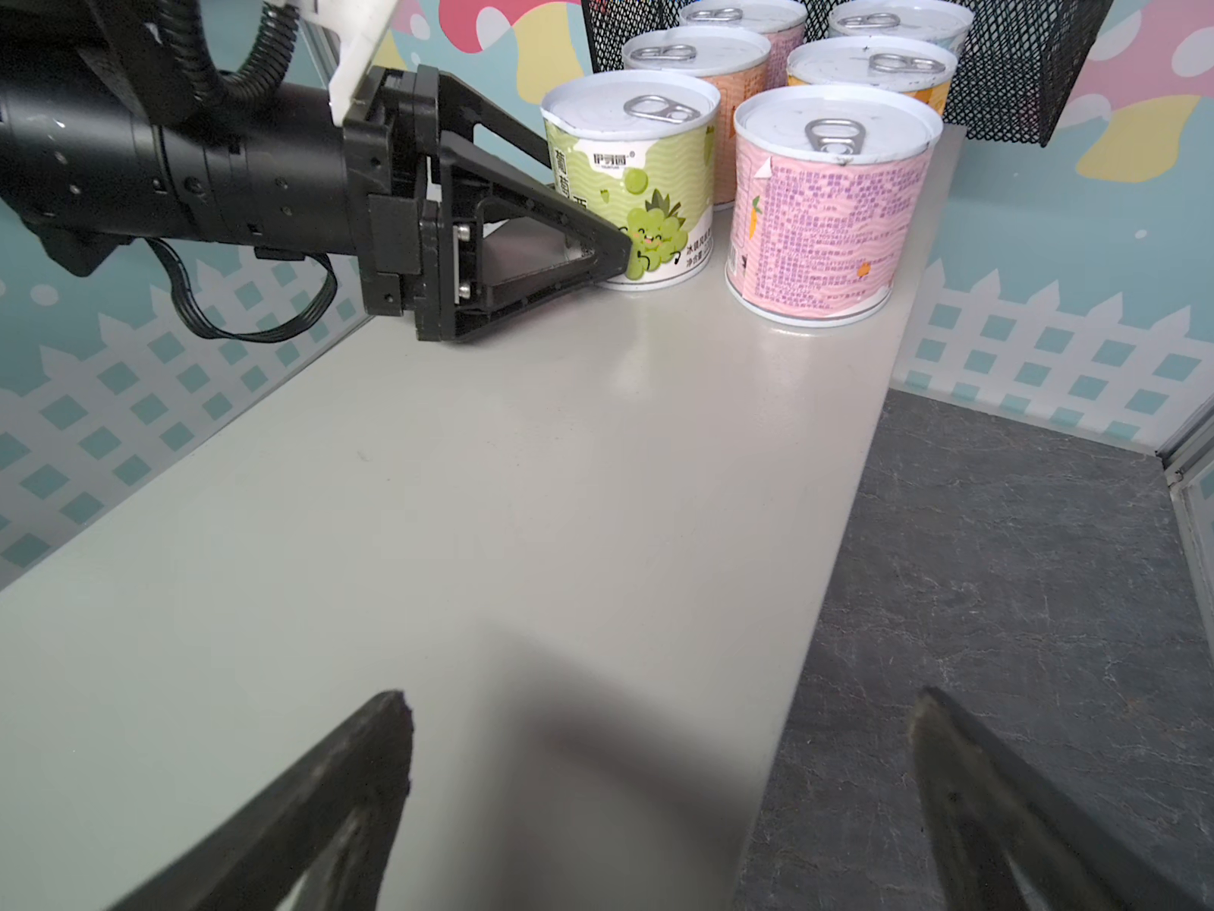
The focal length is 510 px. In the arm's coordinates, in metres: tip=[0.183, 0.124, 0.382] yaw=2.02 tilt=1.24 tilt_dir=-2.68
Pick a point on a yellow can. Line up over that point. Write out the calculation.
Yellow can: at (887, 61)
Where the gripper would land: (659, 766)
Offset right in the image ≈ 0.113 m
Offset up in the image ≈ 0.255 m
Image right, in the arm's axes = (cos(yaw), sin(yaw)) = (cos(2.02), sin(2.02)) = (-0.434, 0.901)
Image up, in the arm's axes = (-sin(yaw), cos(yaw)) = (-0.901, -0.434)
Move = offset right * image right + offset up * image up = 0.113 * (-0.434, 0.901) + 0.255 * (-0.901, -0.434) = (-0.279, -0.009) m
Target = tip + move = (0.183, 0.124) + (-0.279, -0.009) = (-0.096, 0.115) m
Distance to move = sqrt((-0.279)^2 + (-0.009)^2) = 0.279 m
Lined up before moving (within 0.02 m)? 0.279 >= 0.02, so no
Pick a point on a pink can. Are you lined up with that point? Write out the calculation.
Pink can: at (836, 146)
Where the gripper would land: (659, 766)
Offset right in the image ≈ 0.066 m
Offset up in the image ≈ 0.162 m
Image right, in the arm's axes = (cos(yaw), sin(yaw)) = (cos(2.02), sin(2.02)) = (-0.434, 0.901)
Image up, in the arm's axes = (-sin(yaw), cos(yaw)) = (-0.901, -0.434)
Move = offset right * image right + offset up * image up = 0.066 * (-0.434, 0.901) + 0.162 * (-0.901, -0.434) = (-0.175, -0.011) m
Target = tip + move = (0.183, 0.124) + (-0.175, -0.011) = (0.008, 0.113) m
Distance to move = sqrt((-0.175)^2 + (-0.011)^2) = 0.175 m
Lined up (within 0.02 m)? 0.175 >= 0.02, so no
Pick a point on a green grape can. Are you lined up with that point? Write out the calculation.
Green grape can: at (629, 121)
Where the gripper would land: (659, 766)
Offset right in the image ≈ -0.008 m
Offset up in the image ≈ 0.196 m
Image right, in the arm's axes = (cos(yaw), sin(yaw)) = (cos(2.02), sin(2.02)) = (-0.434, 0.901)
Image up, in the arm's axes = (-sin(yaw), cos(yaw)) = (-0.901, -0.434)
Move = offset right * image right + offset up * image up = -0.008 * (-0.434, 0.901) + 0.196 * (-0.901, -0.434) = (-0.173, -0.092) m
Target = tip + move = (0.183, 0.124) + (-0.173, -0.092) = (0.010, 0.032) m
Distance to move = sqrt((-0.173)^2 + (-0.092)^2) = 0.196 m
Lined up (within 0.02 m)? 0.196 >= 0.02, so no
